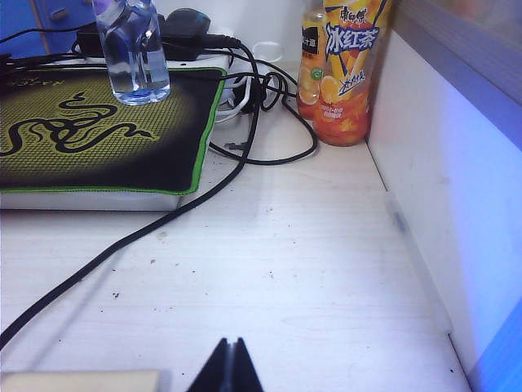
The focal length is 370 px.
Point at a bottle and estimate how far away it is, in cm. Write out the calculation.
Pixel: (127, 22)
Endpoints: (104, 55), (162, 43)
Apparent size = √((162 - 104)² + (55 - 43)²) = 59 px
True size ≈ 5.4 cm
Depth = focal length × true size / apparent size = 370 × 5.4 / 59 = 33.9 cm
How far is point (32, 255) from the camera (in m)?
0.301
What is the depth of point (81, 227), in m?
0.327
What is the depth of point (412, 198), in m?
0.316
